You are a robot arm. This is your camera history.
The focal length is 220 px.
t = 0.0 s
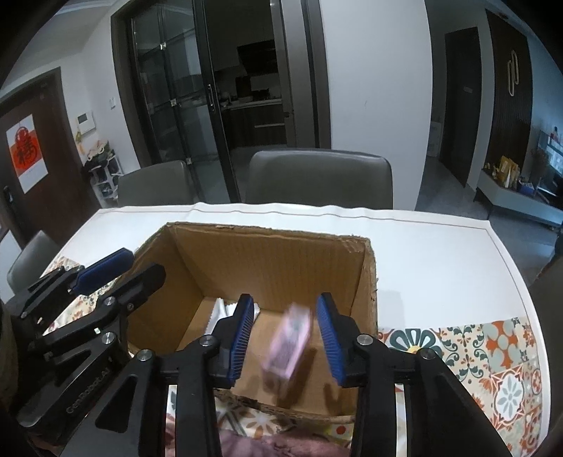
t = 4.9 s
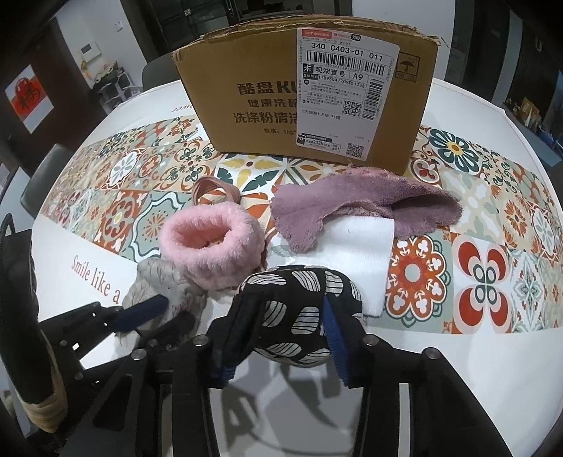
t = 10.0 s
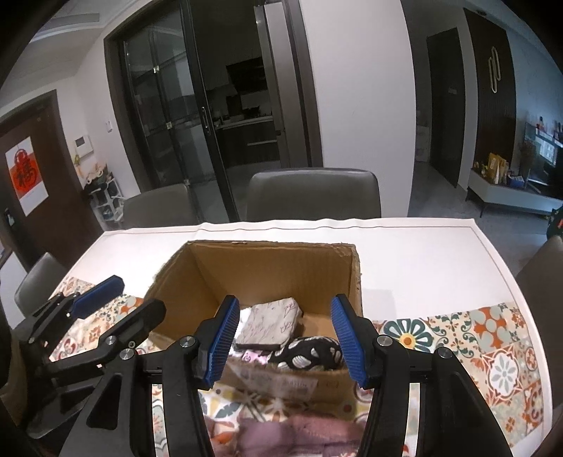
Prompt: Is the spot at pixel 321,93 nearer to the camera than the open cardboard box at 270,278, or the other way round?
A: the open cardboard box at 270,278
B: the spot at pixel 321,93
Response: A

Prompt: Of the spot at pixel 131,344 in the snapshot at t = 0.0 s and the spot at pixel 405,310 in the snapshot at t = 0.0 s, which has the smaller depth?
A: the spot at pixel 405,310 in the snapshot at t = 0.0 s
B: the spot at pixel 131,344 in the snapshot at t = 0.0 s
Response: B

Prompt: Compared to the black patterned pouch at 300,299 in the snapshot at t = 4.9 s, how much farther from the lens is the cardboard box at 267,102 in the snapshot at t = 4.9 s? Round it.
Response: 6cm

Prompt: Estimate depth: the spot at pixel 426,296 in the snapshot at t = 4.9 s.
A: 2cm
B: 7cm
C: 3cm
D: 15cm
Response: D

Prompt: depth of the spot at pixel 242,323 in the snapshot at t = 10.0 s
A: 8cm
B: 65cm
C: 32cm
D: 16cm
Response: C

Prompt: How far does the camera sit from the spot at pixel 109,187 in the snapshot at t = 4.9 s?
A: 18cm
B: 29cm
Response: B

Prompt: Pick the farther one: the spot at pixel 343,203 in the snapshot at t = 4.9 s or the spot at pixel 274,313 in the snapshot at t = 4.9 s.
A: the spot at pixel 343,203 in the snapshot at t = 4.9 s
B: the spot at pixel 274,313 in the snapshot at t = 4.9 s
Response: A

